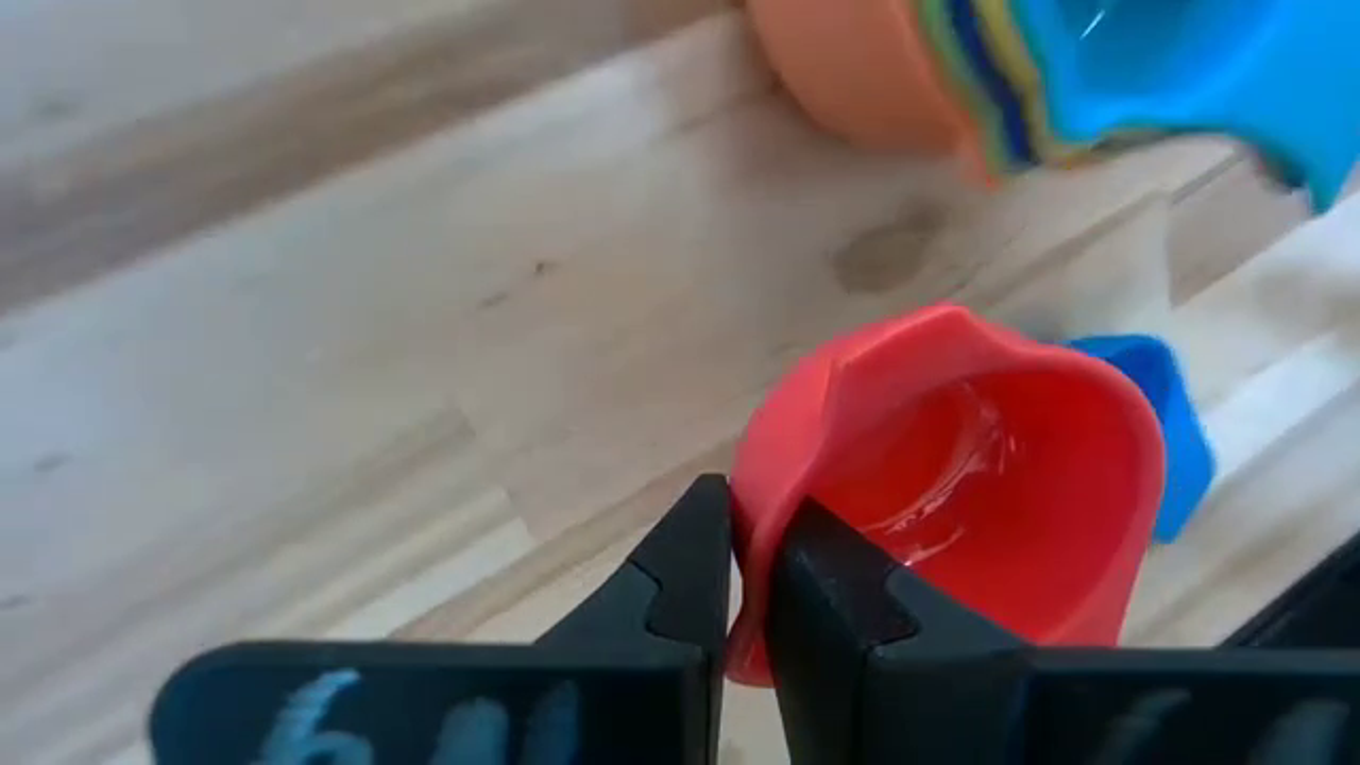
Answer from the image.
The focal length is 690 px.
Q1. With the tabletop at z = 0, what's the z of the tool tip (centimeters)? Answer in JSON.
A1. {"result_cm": 5.6}

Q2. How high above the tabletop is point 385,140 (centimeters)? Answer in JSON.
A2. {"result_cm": 0.0}

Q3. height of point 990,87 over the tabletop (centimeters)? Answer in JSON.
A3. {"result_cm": 6.0}

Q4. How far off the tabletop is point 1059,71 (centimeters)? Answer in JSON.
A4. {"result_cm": 6.6}

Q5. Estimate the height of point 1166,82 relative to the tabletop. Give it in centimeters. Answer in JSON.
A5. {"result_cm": 6.4}

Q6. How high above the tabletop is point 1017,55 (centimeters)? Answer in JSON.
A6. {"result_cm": 6.4}

